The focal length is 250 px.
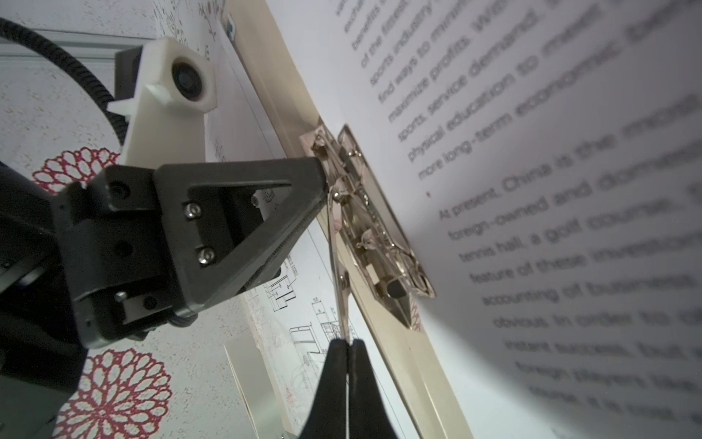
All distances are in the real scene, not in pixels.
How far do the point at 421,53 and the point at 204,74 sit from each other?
0.475ft

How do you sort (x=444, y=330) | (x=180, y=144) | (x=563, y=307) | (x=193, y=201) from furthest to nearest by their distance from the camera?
(x=180, y=144) > (x=193, y=201) > (x=444, y=330) > (x=563, y=307)

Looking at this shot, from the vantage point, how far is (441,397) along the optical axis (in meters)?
0.103

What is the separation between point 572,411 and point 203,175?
15.2cm

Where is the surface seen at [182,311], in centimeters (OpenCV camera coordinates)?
(-7.7, 4.3, 11.4)

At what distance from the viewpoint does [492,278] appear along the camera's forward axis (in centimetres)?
7.1

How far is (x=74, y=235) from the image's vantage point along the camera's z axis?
0.099 metres

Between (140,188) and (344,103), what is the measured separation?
0.099m

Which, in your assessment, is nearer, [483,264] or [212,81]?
[483,264]

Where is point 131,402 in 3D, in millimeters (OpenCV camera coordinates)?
(-425, 345, 477)

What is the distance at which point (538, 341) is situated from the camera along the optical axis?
6.6cm

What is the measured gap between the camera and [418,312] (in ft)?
0.322

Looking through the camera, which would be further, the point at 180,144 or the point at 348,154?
the point at 180,144

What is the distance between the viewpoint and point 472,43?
2.24 inches

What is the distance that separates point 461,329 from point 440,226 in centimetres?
3.6

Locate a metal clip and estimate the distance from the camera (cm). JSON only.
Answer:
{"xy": [379, 235], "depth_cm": 10.1}

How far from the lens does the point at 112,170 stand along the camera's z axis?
0.104 m

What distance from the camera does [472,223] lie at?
7.0cm
